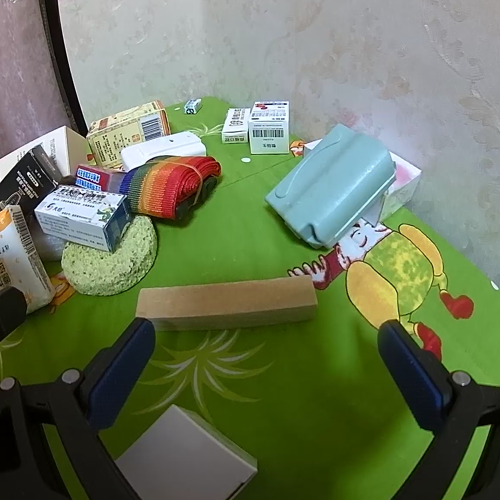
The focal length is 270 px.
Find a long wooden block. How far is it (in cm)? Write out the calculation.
Position in the image: (226, 298)
Endpoints: (224, 282), (228, 329)
Apparent size = √((228 − 224)² + (329 − 282)²) = 47 px
Actual size ≈ 2.4 cm
Distance from the camera = focal length × actual size / apparent size = 270 × 2.4 / 47 = 13.8 cm
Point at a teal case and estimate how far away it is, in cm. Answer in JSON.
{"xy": [332, 190], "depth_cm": 15.3}
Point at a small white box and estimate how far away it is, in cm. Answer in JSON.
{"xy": [185, 461], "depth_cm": 6.7}
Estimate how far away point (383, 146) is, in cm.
14.4
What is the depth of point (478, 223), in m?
0.157
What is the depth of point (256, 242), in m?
0.177
